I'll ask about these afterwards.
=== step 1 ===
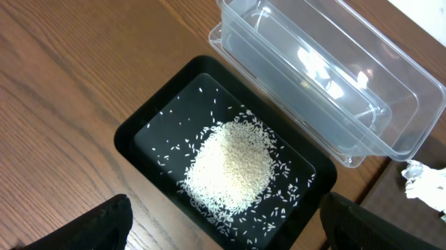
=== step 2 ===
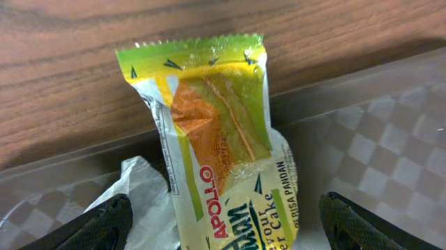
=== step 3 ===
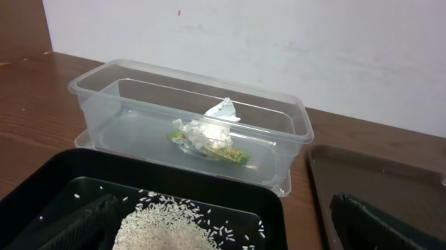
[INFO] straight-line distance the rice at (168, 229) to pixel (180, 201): 4.1 cm
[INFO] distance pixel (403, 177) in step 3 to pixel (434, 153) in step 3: 19.9 cm
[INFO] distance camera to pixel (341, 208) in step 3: 8.9 cm
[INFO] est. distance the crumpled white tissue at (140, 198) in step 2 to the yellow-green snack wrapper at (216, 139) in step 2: 4.0 cm
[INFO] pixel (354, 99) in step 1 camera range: 38.8 cm
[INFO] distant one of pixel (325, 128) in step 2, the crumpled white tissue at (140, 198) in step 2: pixel (325, 128) in step 2
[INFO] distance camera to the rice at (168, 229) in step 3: 24.9 cm
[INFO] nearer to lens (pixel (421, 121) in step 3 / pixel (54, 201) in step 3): pixel (54, 201) in step 3
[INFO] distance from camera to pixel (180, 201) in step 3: 28.4 cm
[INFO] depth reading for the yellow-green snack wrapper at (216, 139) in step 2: 8.6 cm
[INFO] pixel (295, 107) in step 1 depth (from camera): 35.6 cm
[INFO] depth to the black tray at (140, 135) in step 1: 33.4 cm
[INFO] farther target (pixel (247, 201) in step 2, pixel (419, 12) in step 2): pixel (419, 12) in step 2
